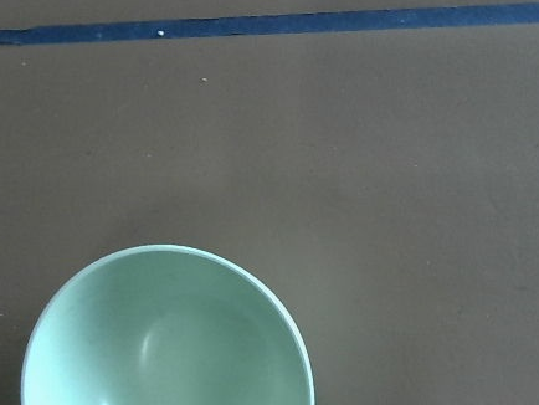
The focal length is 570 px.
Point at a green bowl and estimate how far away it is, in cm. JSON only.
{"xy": [168, 396], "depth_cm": 30.0}
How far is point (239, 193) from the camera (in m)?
0.308
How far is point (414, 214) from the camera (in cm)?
29.8
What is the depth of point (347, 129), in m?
0.301
